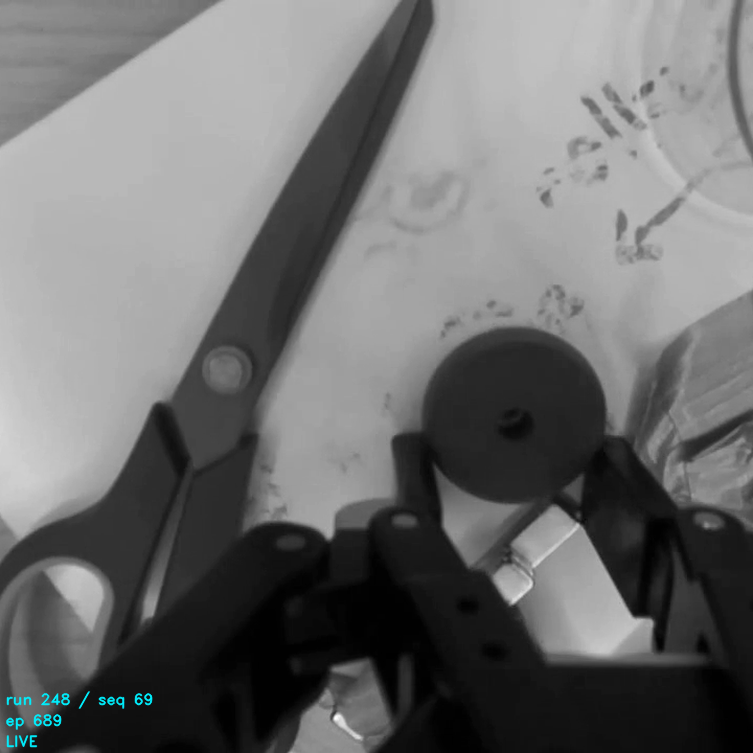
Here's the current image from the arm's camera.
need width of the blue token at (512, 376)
3.7 cm
